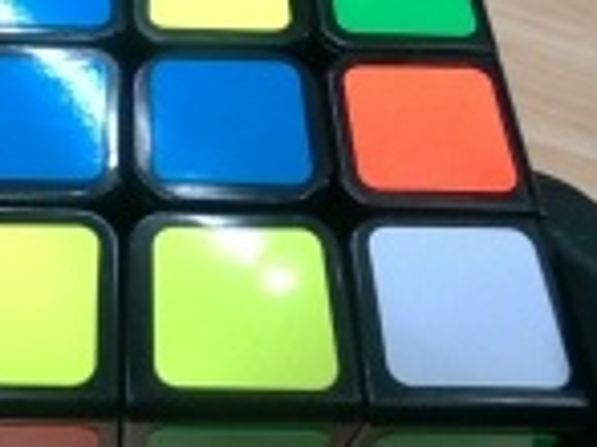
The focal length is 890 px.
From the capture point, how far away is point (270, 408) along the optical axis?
64 millimetres

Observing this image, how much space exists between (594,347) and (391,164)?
0.80 inches

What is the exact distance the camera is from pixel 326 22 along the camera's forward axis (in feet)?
0.270

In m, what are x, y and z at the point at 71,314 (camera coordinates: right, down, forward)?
(-0.017, 0.007, 0.064)

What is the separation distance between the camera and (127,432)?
64mm

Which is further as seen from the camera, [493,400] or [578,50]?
[578,50]

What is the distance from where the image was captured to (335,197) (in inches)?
2.94

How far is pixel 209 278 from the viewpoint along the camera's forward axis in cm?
6.7

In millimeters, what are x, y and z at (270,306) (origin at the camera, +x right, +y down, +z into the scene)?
(-2, 6, 67)

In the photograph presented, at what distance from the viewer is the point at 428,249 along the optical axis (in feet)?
0.236

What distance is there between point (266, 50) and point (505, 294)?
0.029 meters

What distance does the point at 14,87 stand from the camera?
73 millimetres

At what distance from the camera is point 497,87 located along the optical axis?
0.269 feet

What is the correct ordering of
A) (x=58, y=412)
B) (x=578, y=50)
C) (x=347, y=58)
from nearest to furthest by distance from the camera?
(x=58, y=412)
(x=347, y=58)
(x=578, y=50)

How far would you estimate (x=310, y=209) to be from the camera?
0.074 meters

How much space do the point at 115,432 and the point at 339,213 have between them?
2.5cm

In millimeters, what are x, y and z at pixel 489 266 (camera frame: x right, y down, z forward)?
(14, 3, 72)

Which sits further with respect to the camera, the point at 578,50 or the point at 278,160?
the point at 578,50

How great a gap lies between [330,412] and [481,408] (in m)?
0.011

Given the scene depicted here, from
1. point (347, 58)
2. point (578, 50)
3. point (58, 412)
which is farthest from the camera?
point (578, 50)

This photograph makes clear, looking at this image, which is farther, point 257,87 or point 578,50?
point 578,50
